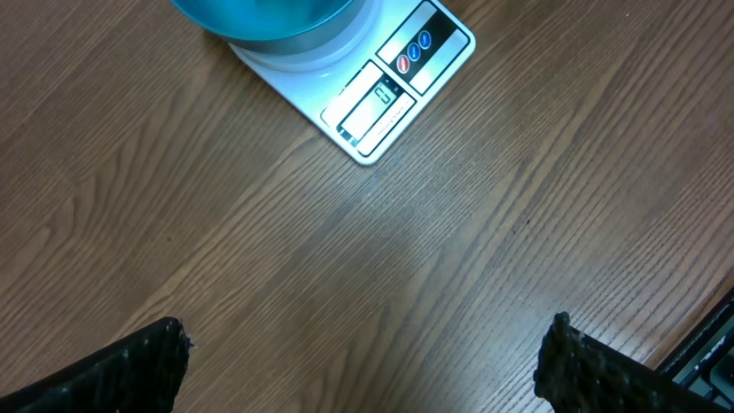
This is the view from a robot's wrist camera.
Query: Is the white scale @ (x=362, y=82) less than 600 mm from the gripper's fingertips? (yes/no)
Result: yes
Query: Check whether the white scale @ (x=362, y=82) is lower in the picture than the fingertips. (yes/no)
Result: no
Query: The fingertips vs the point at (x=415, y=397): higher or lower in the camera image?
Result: higher
